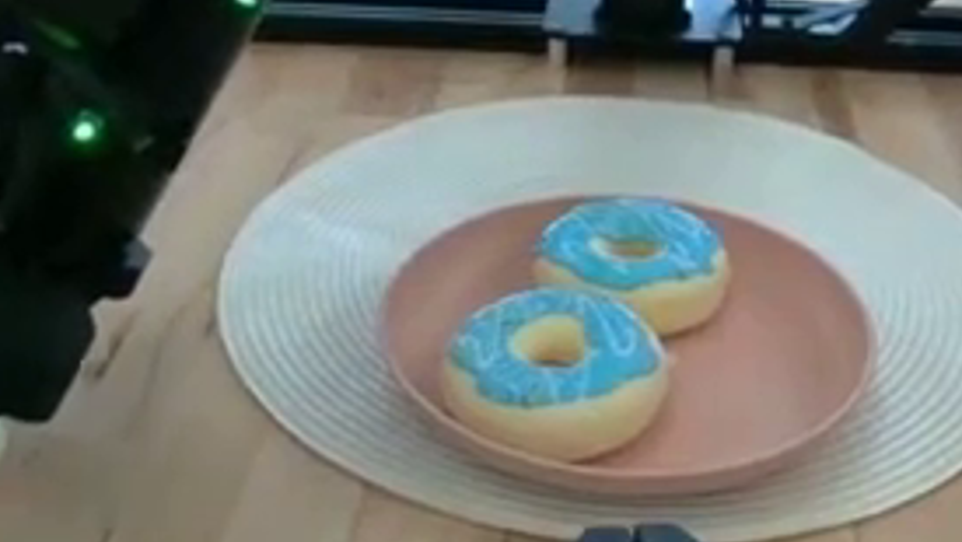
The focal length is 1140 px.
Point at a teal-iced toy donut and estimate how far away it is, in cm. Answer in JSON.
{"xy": [634, 250], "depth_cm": 48.5}
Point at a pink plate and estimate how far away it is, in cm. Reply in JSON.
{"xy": [774, 368], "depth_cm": 45.5}
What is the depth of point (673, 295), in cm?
46.0
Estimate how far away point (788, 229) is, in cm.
56.4
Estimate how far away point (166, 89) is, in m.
0.342
